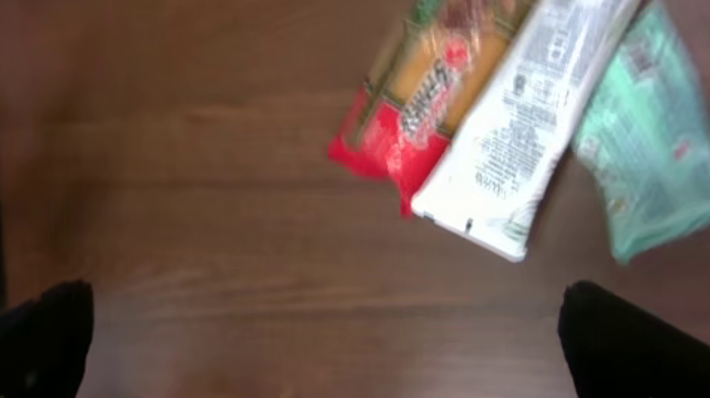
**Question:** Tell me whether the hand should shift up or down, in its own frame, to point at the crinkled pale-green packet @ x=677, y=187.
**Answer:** Down.

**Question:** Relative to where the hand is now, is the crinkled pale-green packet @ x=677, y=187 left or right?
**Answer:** Right.

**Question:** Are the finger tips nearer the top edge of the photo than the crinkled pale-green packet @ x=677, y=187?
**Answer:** No.

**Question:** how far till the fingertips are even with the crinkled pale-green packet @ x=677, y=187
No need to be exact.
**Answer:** 16 centimetres.

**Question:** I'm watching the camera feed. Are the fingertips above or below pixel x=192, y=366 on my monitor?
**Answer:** Above.

